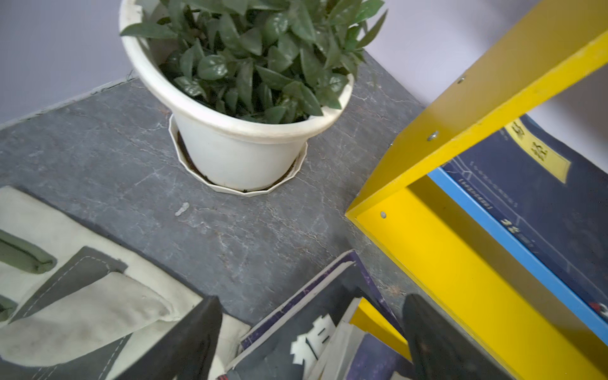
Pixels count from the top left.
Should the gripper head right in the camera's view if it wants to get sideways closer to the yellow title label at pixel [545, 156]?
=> yes
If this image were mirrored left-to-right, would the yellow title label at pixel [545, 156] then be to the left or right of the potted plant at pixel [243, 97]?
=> left
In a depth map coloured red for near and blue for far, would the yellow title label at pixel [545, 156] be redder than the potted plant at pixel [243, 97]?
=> no
